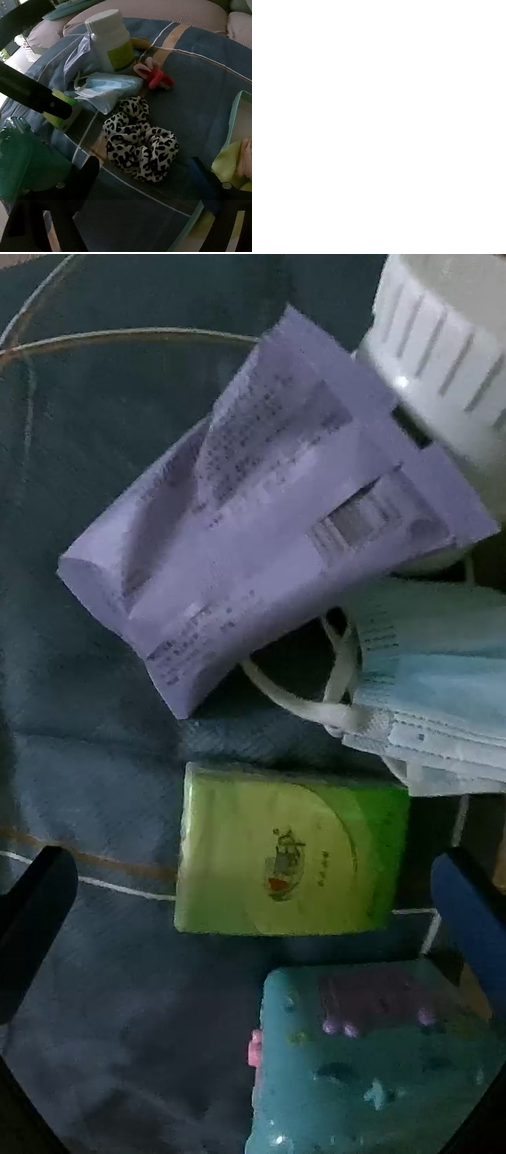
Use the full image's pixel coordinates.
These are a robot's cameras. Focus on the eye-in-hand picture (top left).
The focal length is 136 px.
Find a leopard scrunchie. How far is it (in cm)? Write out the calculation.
Location: (140, 142)
Endpoints: (109, 117), (171, 163)
Size in the image = sqrt((171 - 109)^2 + (163 - 117)^2) = 77 px
Actual size: about 7.1 cm
Distance = focal length * actual size / size in the image = 136 * 7.1 / 77 = 12.5 cm
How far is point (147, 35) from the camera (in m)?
0.25
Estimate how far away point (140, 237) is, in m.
0.10
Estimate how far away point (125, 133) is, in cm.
12.3
